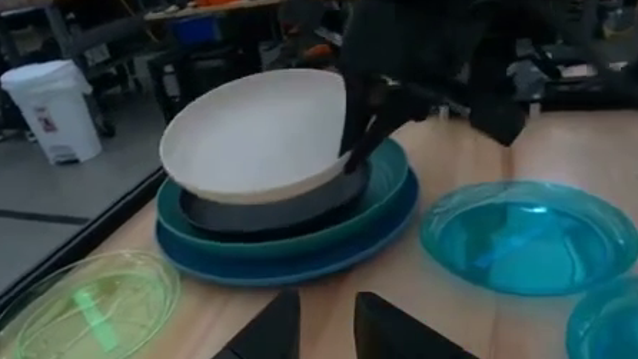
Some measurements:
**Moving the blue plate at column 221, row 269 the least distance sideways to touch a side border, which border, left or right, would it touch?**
Left

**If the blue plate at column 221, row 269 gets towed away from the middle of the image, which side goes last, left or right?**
Right

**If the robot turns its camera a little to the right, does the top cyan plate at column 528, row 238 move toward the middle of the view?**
Yes

